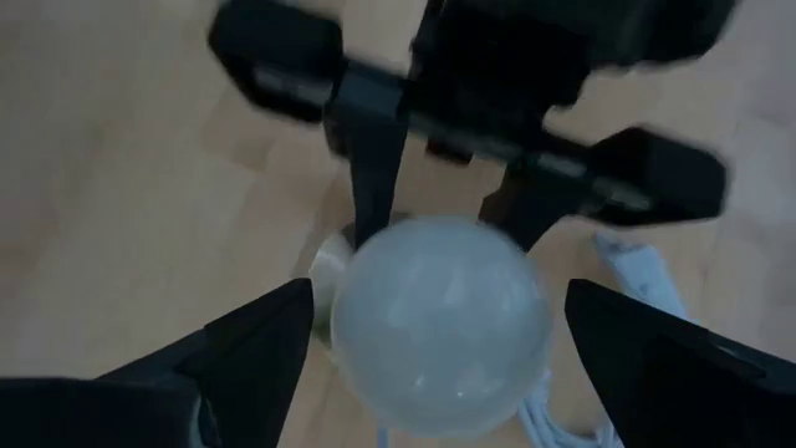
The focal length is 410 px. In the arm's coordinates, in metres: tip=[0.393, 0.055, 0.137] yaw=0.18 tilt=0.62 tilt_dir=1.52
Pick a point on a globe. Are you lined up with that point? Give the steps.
Globe: at (438, 322)
Going straight down, the gripper lands at: (445, 297)
Error right in the image ~ -0.003 m
Error up in the image ~ -0.007 m
Image right, in the arm's axes = (cos(yaw), sin(yaw)) = (cos(0.18), sin(0.18)) = (0.984, 0.179)
Image up, in the arm's axes = (-sin(yaw), cos(yaw)) = (-0.179, 0.984)
Move = error right * image right + error up * image up = -0.003 * (0.984, 0.179) + (-0.007) * (-0.179, 0.984) = (-0.002, -0.007) m
New position = tip + move = (0.393, 0.055) + (-0.002, -0.007) = (0.391, 0.048) m
Length of the move = sqrt((-0.002)**2 + (-0.007)**2) = 0.007 m
Lined up (within 0.02 m)? 0.007 < 0.02, so yes
